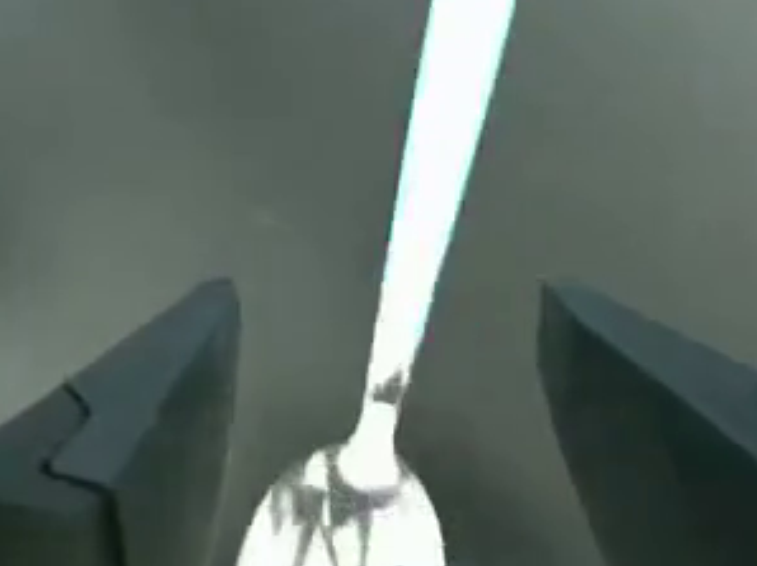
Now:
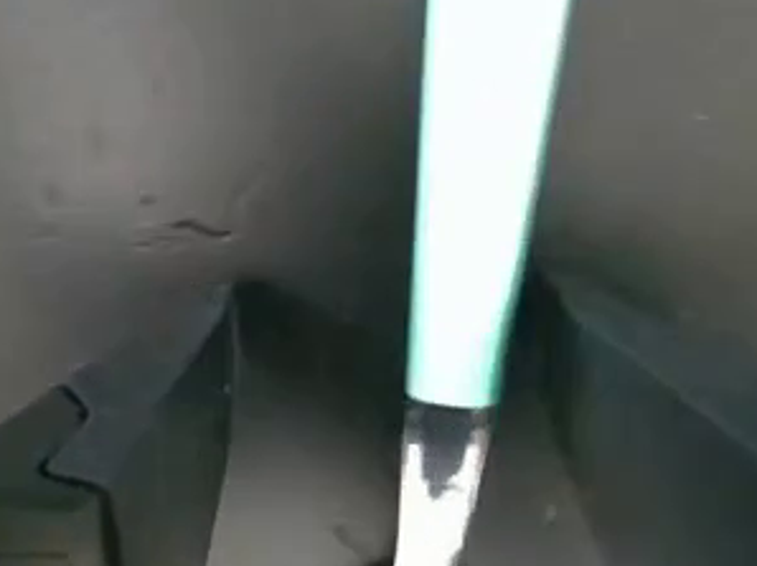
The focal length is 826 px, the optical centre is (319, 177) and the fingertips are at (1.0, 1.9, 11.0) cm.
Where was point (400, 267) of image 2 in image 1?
[379, 256]
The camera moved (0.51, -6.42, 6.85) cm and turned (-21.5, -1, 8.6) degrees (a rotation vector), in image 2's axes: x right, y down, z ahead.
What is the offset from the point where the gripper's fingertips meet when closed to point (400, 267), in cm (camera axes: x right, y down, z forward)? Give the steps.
Match in image 1: (379, 256)
Lens distortion: small
With the camera's turn undone = (379, 256) rotated by (21.5, 1, -8.6) degrees = (384, -71)
Parallax in y = -71 - 267 = -338 px
Pixels from centre = -71 - 177 = -248 px
Depth = (focal length * move down - pixels from centre * move ahead) / parallax = (826 * (-6.42) - (-248) * 6.85) / (-338) = (-5302.92 - (-1698.8)) / (-338) = -3604.12 / (-338) = 10.7 cm
Right of the camera = (x - centre x) * depth / focal length = (400 - 319) * 10.7 / 826 = 1.0 cm
Down from the camera = (y - centre y) * depth / focal length = (267 - 177) * 10.7 / 826 = 1.2 cm
From the fingertips = (right, down, depth) - fingertips = (1.0, 1.2, 10.7) - (1.0, 1.9, 11.0) = (0.0, -0.7, -0.3) cm
If I closed now, would that point be between the fingertips? yes
